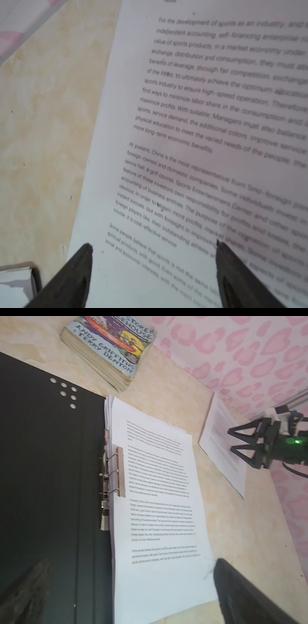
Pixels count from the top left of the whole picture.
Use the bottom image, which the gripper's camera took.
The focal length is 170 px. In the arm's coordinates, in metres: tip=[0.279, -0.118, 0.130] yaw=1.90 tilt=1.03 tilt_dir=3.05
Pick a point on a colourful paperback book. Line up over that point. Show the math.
Colourful paperback book: at (111, 350)
Where the gripper would land: (66, 562)
Error right in the picture ≈ 0.024 m
Error up in the picture ≈ 0.312 m
Picture right, in the arm's axes = (cos(yaw), sin(yaw)) = (cos(1.90), sin(1.90)) = (-0.323, 0.946)
Picture up, in the arm's axes = (-sin(yaw), cos(yaw)) = (-0.946, -0.323)
Move = error right × picture right + error up × picture up = 0.024 × (-0.323, 0.946) + 0.312 × (-0.946, -0.323) = (-0.303, -0.078) m
New position = tip + move = (0.279, -0.118) + (-0.303, -0.078) = (-0.024, -0.196) m
Distance to move = √((-0.303)² + (-0.078)²) = 0.313 m
Lined up before moving (within 0.02 m)? 0.313 ≥ 0.02, so no
